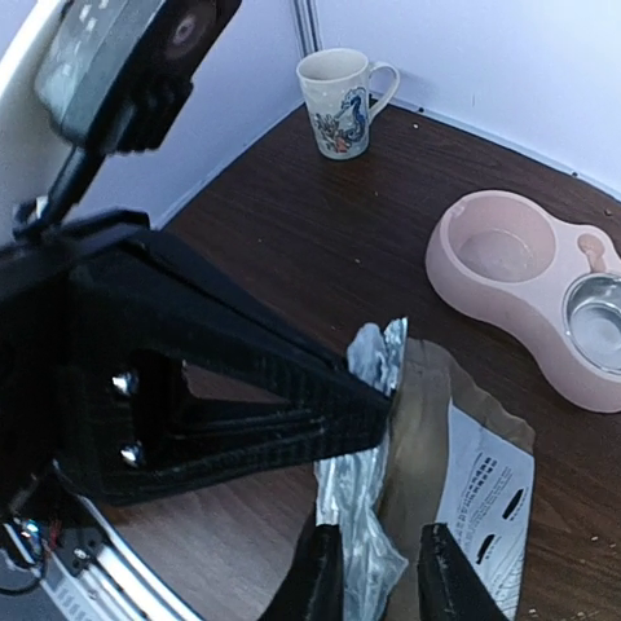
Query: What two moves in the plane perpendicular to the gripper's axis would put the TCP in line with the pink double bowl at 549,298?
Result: 17.3cm to the right, 7.2cm down
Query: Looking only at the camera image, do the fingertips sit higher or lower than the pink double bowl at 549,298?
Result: Lower
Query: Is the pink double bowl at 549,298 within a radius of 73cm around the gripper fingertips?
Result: Yep
